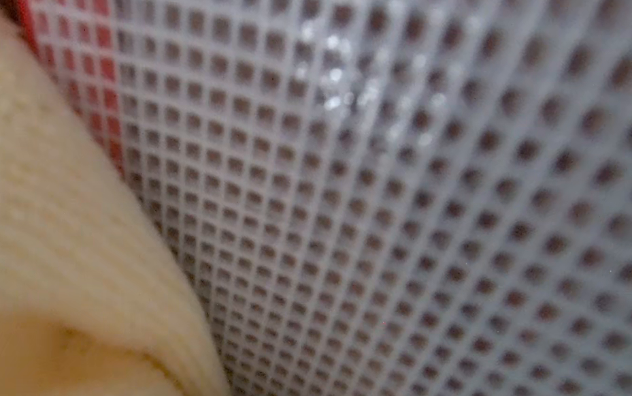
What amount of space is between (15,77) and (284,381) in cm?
5.9

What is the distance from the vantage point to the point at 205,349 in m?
0.07

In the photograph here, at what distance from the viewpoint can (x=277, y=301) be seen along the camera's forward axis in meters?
0.07

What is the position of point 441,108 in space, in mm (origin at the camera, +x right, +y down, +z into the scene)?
(12, -8, 51)

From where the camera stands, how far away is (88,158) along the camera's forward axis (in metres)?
0.06

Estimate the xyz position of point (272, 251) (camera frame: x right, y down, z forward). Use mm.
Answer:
(-6, 7, 63)

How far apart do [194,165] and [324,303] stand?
25mm

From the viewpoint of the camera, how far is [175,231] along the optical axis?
0.224 feet

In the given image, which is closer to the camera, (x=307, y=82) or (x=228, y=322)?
(x=307, y=82)

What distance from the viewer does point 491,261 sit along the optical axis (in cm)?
5.5

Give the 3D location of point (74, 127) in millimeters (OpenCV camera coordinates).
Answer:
(-33, -9, 59)

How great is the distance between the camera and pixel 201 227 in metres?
0.07

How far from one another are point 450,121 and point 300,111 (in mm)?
15

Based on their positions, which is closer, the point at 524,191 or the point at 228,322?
the point at 524,191

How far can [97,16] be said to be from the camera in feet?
0.18

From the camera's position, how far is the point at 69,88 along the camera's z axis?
60 mm

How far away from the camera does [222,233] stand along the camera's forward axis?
6.5 cm
